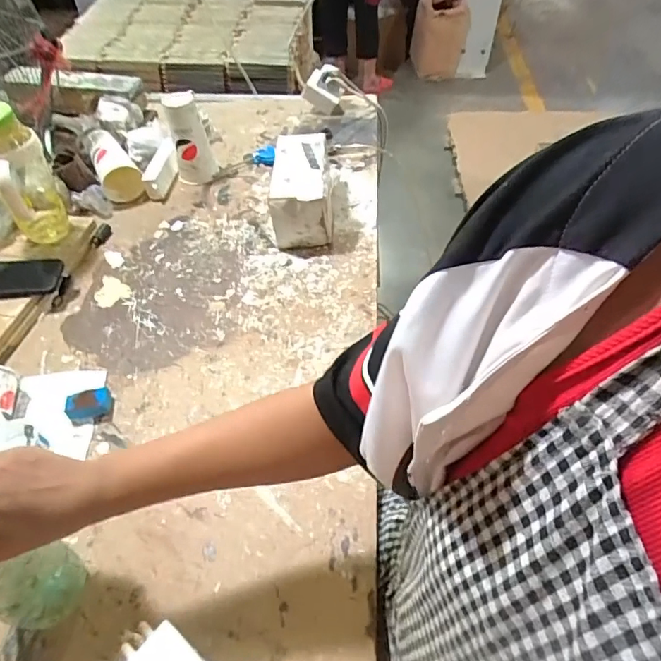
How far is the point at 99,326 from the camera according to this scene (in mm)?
827

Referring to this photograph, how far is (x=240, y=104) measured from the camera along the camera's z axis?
136.6 centimetres

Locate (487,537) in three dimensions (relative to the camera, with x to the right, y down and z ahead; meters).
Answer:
(0.079, 0.103, 0.246)

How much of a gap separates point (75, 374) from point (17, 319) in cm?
15.9

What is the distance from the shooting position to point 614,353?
20.1 cm

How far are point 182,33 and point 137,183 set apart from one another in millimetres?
1635

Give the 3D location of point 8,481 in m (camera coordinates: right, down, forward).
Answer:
(-0.260, 0.121, 0.396)

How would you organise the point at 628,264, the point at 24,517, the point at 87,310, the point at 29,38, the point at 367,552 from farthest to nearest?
the point at 29,38
the point at 87,310
the point at 367,552
the point at 24,517
the point at 628,264

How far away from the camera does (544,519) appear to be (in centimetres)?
21.8

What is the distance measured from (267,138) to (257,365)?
757 mm

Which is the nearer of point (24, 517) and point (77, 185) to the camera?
point (24, 517)

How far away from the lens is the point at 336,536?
0.565 m

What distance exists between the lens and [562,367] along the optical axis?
0.724 feet

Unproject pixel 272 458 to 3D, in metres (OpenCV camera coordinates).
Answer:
(-0.050, 0.111, 0.426)

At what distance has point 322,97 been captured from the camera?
1.307 metres

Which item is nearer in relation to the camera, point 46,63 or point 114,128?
point 46,63

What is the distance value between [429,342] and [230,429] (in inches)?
8.84

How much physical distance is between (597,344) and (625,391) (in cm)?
2.2

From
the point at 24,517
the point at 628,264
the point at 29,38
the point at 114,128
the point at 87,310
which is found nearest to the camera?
the point at 628,264

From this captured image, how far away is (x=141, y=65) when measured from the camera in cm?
191.3

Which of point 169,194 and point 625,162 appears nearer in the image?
point 625,162

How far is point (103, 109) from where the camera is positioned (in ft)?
3.970

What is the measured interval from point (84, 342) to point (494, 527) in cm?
74.7
